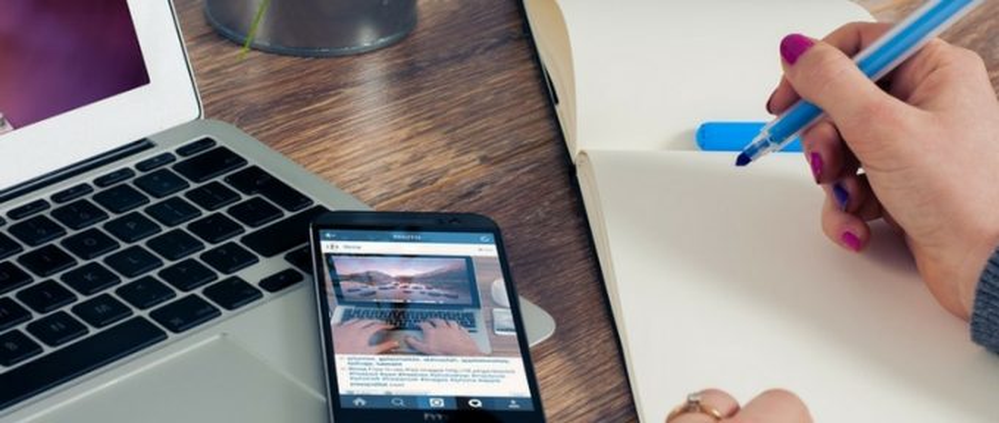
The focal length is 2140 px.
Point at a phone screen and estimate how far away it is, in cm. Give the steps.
Location: (420, 322)
Edge pixels: (318, 240), (534, 404)
Span in pixels = √((534 − 318)² + (404 − 240)²) = 271 px
Actual span ≈ 8.3 cm
Distance = focal length × actual span ÷ span in pixels = 2140 × 8.3 ÷ 271 = 65.5 cm
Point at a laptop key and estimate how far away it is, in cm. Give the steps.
Location: (268, 188)
Edge pixels: (229, 175), (310, 204)
Span in pixels = √((310 − 229)² + (204 − 175)²) = 86 px
Actual span ≈ 2.9 cm
Distance = focal length × actual span ÷ span in pixels = 2140 × 2.9 ÷ 86 = 72.2 cm
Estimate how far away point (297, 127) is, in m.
0.794
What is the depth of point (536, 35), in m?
0.848
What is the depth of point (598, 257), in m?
0.725
